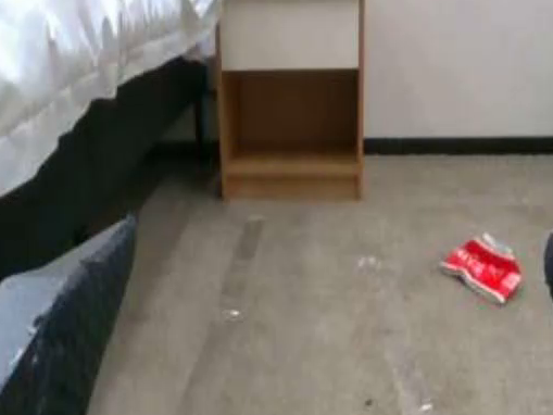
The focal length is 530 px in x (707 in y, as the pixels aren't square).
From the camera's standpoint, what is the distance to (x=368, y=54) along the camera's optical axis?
1.771 metres

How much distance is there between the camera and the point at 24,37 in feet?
1.767

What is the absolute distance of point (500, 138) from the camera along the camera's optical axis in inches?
70.26

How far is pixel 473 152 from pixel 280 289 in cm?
102.5

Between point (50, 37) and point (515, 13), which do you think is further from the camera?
point (515, 13)

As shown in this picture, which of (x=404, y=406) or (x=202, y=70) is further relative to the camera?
(x=202, y=70)

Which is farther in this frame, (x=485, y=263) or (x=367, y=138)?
(x=367, y=138)

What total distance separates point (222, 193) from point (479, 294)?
0.788 metres

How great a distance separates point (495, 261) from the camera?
3.474 feet

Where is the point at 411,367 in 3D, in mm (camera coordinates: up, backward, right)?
(-195, -843, 219)

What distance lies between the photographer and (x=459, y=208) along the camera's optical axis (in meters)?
1.404

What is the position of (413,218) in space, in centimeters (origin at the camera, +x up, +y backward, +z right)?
(-2.3, -135.6, 35.4)

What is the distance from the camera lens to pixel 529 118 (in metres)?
1.759

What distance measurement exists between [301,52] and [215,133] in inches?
21.43

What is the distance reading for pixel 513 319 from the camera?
3.122 feet

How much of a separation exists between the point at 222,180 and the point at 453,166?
750 millimetres

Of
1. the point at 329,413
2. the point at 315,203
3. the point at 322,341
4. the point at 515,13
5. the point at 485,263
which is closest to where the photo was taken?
the point at 329,413

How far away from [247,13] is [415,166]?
0.680m

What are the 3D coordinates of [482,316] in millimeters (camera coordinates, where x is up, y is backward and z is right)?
(-152, -962, 384)

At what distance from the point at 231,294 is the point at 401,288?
0.341 m

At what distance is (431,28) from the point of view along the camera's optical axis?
1733 millimetres

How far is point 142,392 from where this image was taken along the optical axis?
2.722ft

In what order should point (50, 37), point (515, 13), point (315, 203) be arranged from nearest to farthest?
point (50, 37), point (315, 203), point (515, 13)
